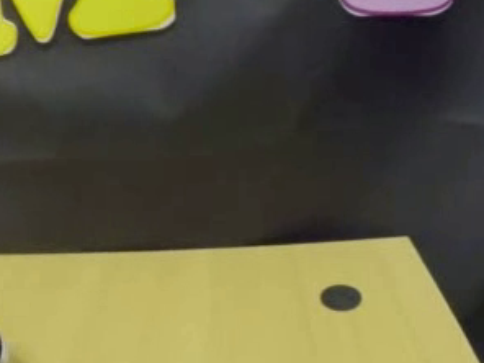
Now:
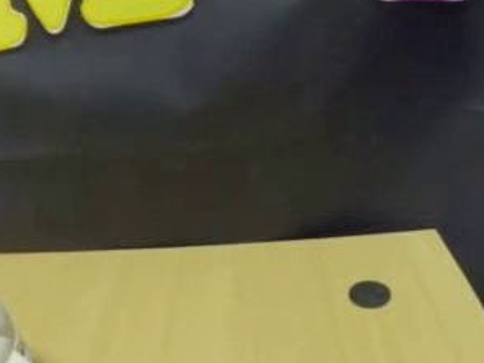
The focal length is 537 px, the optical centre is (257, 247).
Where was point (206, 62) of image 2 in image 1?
[187, 72]
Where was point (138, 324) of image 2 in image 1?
[118, 325]
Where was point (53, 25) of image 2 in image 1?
[42, 34]
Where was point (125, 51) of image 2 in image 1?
[110, 60]
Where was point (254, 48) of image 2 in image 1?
[234, 59]
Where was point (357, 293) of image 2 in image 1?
[329, 296]
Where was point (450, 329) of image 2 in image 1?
[420, 333]
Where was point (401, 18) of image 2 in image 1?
[376, 32]
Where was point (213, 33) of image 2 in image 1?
[194, 44]
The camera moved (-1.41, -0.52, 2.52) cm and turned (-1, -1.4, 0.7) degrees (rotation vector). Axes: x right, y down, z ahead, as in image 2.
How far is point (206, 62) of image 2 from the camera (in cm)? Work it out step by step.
In image 1: (187, 72)
Lens distortion: too large to triangulate
Estimated depth: about 66.8 cm
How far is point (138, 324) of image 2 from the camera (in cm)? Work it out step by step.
In image 1: (118, 325)
Lens distortion: too large to triangulate
Estimated depth: about 69.2 cm
